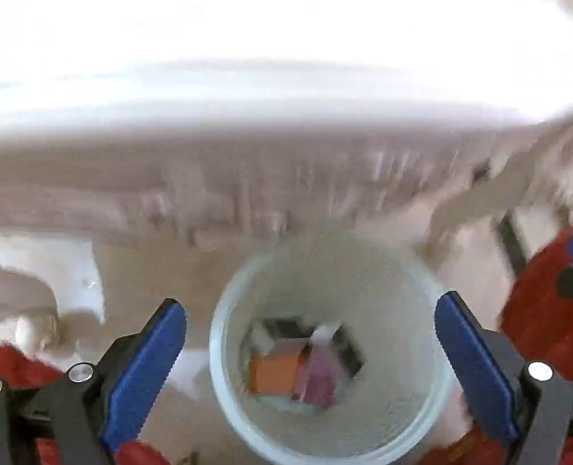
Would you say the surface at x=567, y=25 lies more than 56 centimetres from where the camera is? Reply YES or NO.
NO.
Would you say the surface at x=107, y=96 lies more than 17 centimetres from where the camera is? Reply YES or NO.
NO.
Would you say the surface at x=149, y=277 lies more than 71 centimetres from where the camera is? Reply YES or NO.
NO.
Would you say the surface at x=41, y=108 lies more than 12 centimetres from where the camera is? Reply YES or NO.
NO.
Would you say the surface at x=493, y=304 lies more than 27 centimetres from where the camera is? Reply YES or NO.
YES.
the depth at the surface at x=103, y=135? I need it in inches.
Approximately 3.6 inches.
